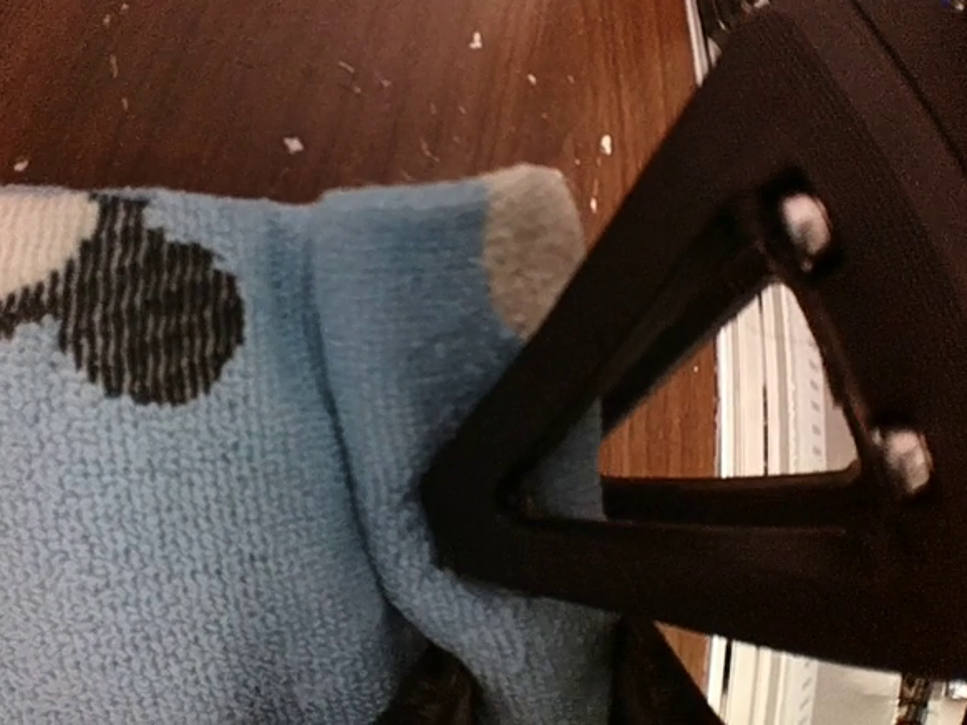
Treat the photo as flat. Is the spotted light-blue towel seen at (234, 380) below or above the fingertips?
above
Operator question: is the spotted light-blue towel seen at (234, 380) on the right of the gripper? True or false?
false
